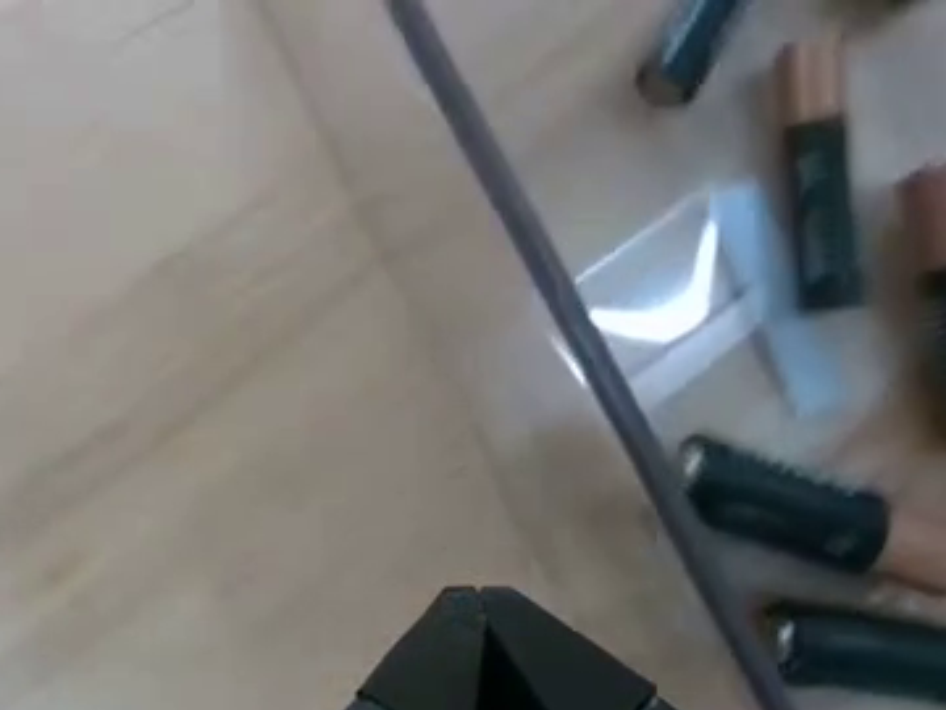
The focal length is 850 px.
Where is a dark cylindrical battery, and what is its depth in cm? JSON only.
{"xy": [852, 648], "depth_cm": 14.1}
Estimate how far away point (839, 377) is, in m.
0.149
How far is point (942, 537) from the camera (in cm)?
15.1
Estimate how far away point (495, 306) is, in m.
0.143
